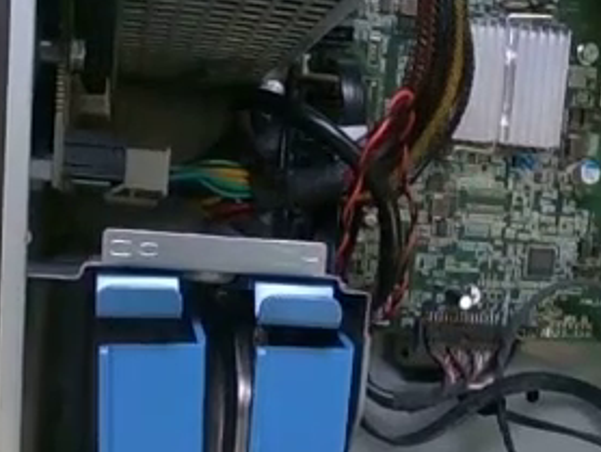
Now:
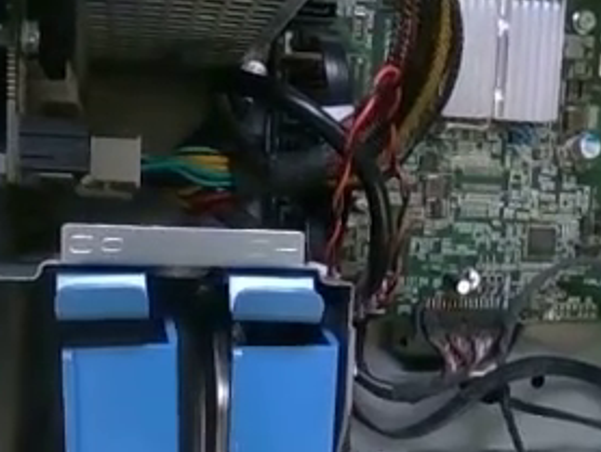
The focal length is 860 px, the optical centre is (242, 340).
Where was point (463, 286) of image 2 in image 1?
[465, 301]
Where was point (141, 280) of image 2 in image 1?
[175, 282]
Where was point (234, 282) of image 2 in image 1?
[260, 288]
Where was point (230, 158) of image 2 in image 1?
[249, 172]
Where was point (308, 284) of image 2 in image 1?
[328, 292]
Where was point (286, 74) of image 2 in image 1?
[303, 93]
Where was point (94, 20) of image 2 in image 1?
[128, 38]
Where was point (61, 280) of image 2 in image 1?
[101, 280]
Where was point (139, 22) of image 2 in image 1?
[171, 41]
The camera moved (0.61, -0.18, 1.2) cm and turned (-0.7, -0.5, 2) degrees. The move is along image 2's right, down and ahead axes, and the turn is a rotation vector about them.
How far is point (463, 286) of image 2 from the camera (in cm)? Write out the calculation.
Same point in image 1: (465, 301)
Lens distortion: small
Corrected for the turn = (465, 301) rotated by (0.7, 0.5, -2) degrees = (471, 282)
Parallax in x = 471 - 463 = 8 px, too small to triangulate
Depth ≈ 30.3 cm
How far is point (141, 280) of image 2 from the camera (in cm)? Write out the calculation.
Same point in image 1: (175, 282)
Lens distortion: small
Corrected for the turn = (175, 282) rotated by (0.7, 0.5, -2) degrees = (180, 274)
Parallax in x = 180 - 141 = 39 px
Pixels from centre = 180 - 242 = -62 px
Depth = (focal length · move right - pixels from centre · move ahead) / parallax = (860 · 0.61 - (-62) · 1.2) / 39 = (524.6 - (-74.4)) / 39 = 599 / 39 = 15.4 cm
